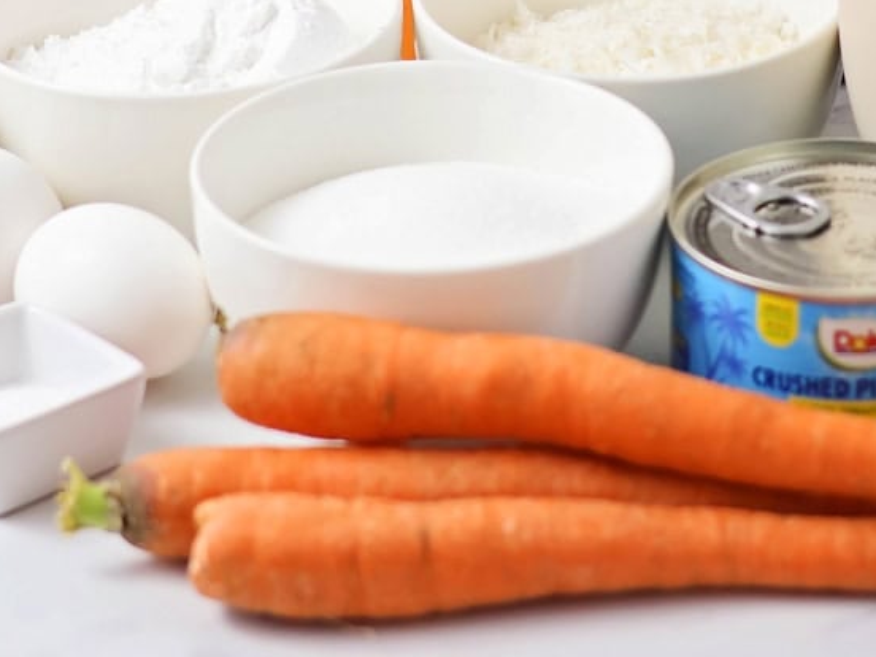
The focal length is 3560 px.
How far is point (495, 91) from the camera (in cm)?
93.6
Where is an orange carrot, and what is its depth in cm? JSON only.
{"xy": [676, 427], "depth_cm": 83.2}
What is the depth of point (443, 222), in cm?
88.7
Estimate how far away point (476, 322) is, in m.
0.85
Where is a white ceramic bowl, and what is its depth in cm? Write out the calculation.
Location: (435, 134)
Opposite edges: (192, 183), (664, 207)
Span in pixels = sqrt((664 - 192)**2 + (207 - 183)**2) = 473 px
Real span ~ 12.1 cm
Depth = focal length * real span / span in pixels = 3560 * 12.1 / 473 = 91.1 cm
